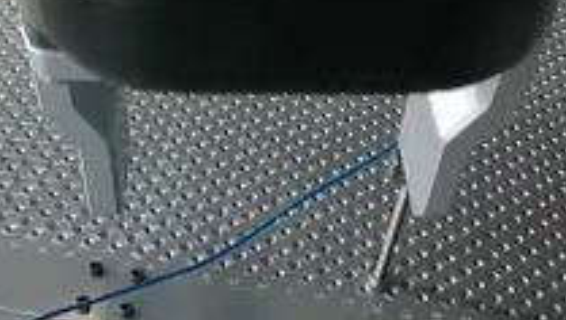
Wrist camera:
What depth does the camera see the point at (218, 128) at? No need to be exact. Answer in a sentence.

The camera is 69cm from the point at (218, 128).

What depth does the camera see the point at (153, 291) at? No need to be exact. Answer in a sentence.

The camera is 56cm from the point at (153, 291).

What depth does the camera see the point at (553, 174) at? No need to be exact. Answer in a sentence.

The camera is 69cm from the point at (553, 174).

What depth does the camera see the point at (255, 145) at? No need to be exact. Answer in a sentence.

The camera is 68cm from the point at (255, 145).

What depth does the camera see the point at (486, 318) at? No need to be exact. Answer in a sentence.

The camera is 58cm from the point at (486, 318).

What depth does the camera see the point at (291, 136) at? No need to be exact. Answer in a sentence.

The camera is 69cm from the point at (291, 136).

distance from camera to the point at (201, 174)? No need to be exact. Answer in a sentence.

That's 65cm.

Find the distance between the point at (255, 145) and the point at (153, 291). No need to be exact. Tell me briefly.

Straight line: 17cm.

